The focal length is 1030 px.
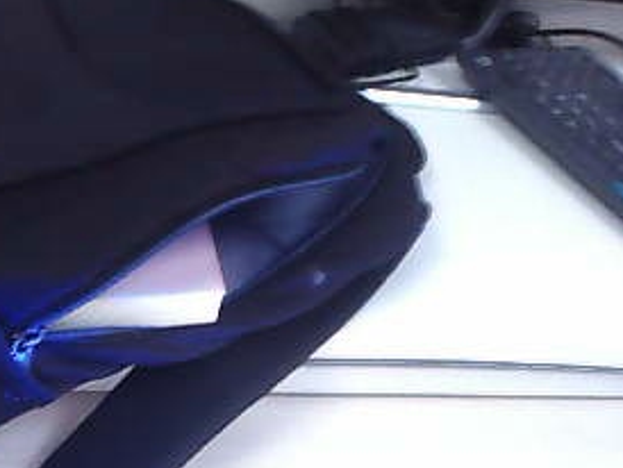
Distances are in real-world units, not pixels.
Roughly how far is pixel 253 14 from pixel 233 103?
0.145m

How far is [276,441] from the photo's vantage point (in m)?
0.560

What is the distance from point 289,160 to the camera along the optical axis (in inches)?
19.38

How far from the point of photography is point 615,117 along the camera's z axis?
2.646ft

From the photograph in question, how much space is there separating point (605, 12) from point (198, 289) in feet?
2.063

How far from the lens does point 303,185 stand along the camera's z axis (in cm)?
50.1

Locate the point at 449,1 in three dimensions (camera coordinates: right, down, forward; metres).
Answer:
(0.120, -0.204, 0.919)

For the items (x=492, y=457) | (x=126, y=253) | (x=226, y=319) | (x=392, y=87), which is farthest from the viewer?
(x=392, y=87)

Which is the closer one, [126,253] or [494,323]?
[126,253]

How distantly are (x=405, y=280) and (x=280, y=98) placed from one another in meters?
0.147

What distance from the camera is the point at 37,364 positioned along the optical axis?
456mm

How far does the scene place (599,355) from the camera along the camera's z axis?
23.77 inches

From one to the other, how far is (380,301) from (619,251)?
0.196 m

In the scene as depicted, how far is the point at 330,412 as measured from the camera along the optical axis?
0.588 meters

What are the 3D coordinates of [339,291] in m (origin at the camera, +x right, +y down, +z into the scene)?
(0.016, 0.032, 0.563)

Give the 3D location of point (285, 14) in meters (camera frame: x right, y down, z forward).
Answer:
(-0.023, -0.190, 0.902)

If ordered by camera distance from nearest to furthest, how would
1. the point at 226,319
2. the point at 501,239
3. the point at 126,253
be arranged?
the point at 126,253
the point at 226,319
the point at 501,239

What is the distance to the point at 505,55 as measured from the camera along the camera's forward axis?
2.870 ft

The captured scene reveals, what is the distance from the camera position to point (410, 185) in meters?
0.607

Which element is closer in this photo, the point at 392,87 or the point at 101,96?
the point at 101,96

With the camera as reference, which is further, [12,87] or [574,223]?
[574,223]

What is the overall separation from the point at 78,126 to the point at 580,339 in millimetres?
310

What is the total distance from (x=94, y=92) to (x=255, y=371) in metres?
0.164
